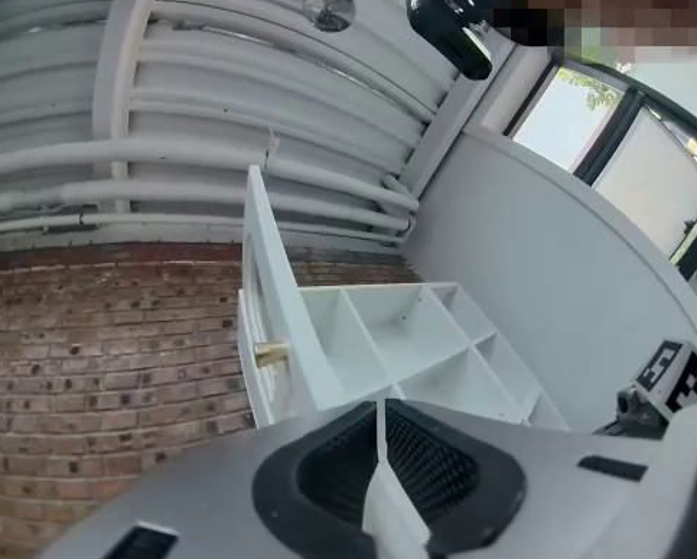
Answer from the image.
Prompt: Could you figure out which of the surface at 228,318 and the surface at 399,211 is farther away?
Response: surface at 399,211

Prompt: Along the viewing direction, how far away is the surface at 538,233 (inches)? Leave out the unit.
Response: 35.8

Prompt: Work out how far the surface at 182,305 is from the surface at 523,184. (in inches) Leave out the unit.
Response: 69.5

Prompt: What's the front-to-back distance from the surface at 484,415 to the surface at 523,184, relative to the camera (inches)? Leave out the unit.
Response: 13.6

